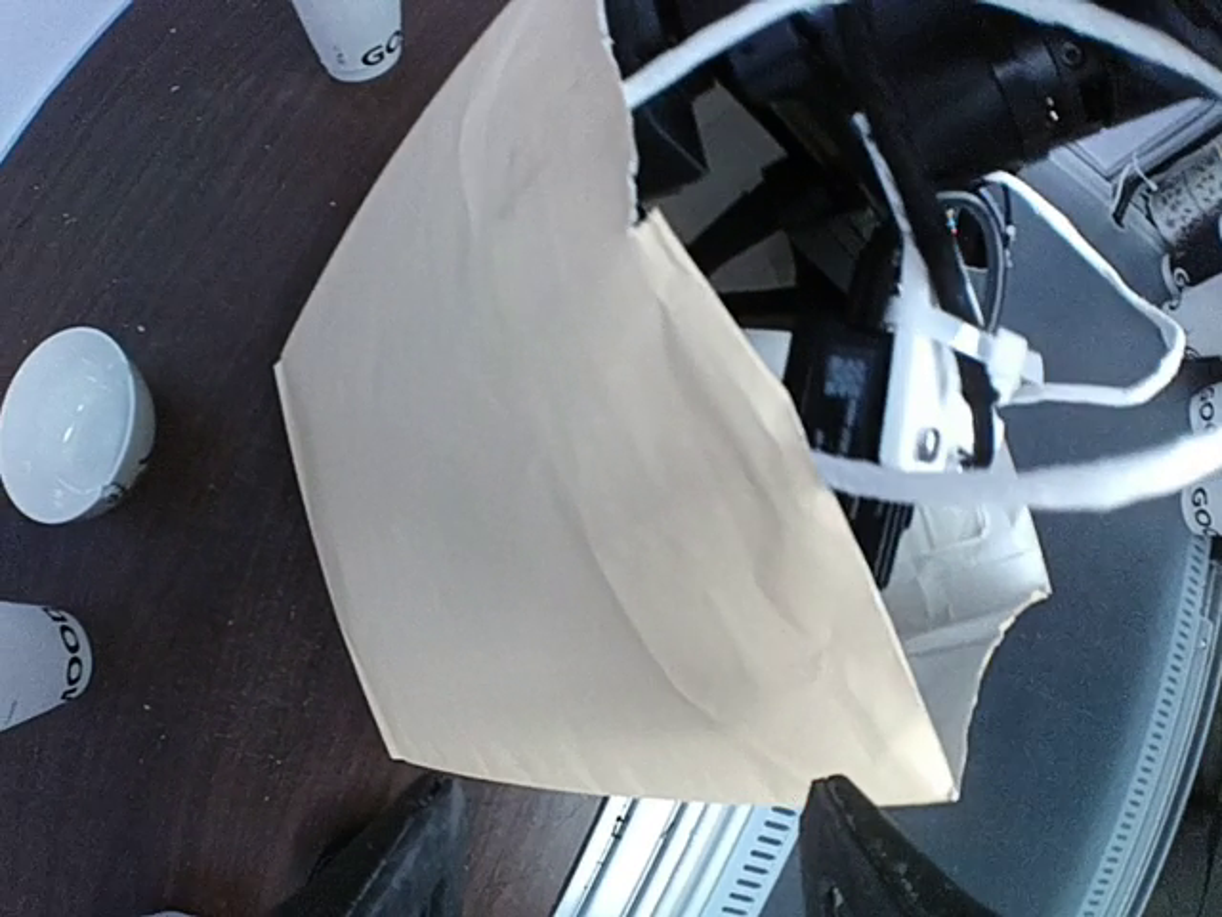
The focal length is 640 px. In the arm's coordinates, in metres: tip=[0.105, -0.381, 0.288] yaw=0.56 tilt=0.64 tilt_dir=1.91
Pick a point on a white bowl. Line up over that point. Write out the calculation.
White bowl: pixel (79, 425)
Going straight down, the gripper lands at: (592, 729)
Error right in the picture ~ -0.324 m
Error up in the picture ~ 0.125 m
Picture right, in the arm's axes = (cos(yaw), sin(yaw)) = (cos(0.56), sin(0.56)) = (0.847, 0.531)
Picture up, in the arm's axes = (-sin(yaw), cos(yaw)) = (-0.531, 0.847)
Move = error right * picture right + error up * picture up = -0.324 * (0.847, 0.531) + 0.125 * (-0.531, 0.847) = (-0.341, -0.066) m
Goal = tip + move = (0.105, -0.381) + (-0.341, -0.066) = (-0.236, -0.447) m
Length of the move = sqrt((-0.341)**2 + (-0.066)**2) = 0.347 m
Lined up to begin with (within 0.02 m)? 0.347 >= 0.02, so no
